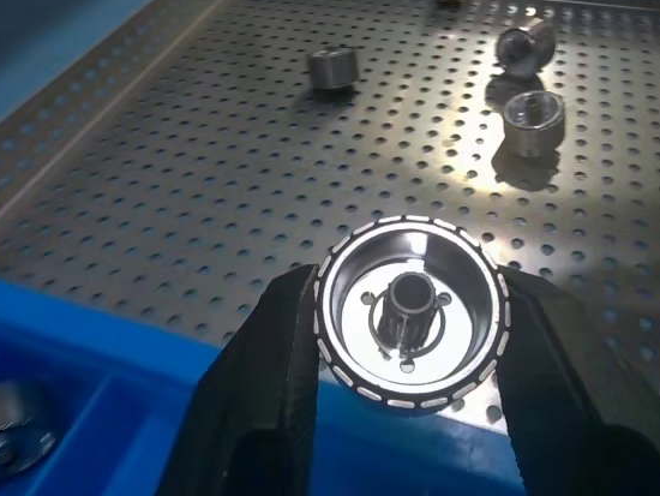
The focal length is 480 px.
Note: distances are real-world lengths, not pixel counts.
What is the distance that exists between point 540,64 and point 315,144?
16.9 centimetres

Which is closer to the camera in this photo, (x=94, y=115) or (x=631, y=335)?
(x=631, y=335)

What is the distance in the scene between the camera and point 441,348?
92 mm

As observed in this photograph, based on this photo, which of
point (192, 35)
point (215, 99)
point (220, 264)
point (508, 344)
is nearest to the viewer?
point (508, 344)

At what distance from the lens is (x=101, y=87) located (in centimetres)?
33.6

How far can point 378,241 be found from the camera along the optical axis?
99 millimetres

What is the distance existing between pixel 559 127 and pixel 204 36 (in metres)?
0.303

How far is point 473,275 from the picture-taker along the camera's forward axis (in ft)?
0.302

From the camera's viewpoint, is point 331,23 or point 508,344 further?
point 331,23

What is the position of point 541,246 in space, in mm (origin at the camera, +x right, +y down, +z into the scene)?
(112, -1, 243)

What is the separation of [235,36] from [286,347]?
15.64 inches

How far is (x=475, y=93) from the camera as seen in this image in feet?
1.074

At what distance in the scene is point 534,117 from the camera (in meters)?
0.285

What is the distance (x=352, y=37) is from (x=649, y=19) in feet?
0.803

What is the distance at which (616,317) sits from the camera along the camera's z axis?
213 millimetres

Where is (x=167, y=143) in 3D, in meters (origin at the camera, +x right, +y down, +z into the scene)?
(-0.111, -0.072, 0.326)

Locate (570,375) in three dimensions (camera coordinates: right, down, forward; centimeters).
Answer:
(3.4, 1.8, 6.5)

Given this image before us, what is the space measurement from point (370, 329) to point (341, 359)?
1.2cm

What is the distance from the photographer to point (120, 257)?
0.268m

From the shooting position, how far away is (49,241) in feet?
0.922

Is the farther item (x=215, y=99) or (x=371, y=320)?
(x=215, y=99)

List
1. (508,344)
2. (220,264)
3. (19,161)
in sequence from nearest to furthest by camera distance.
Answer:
1. (508,344)
2. (220,264)
3. (19,161)

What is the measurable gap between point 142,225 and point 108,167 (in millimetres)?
64
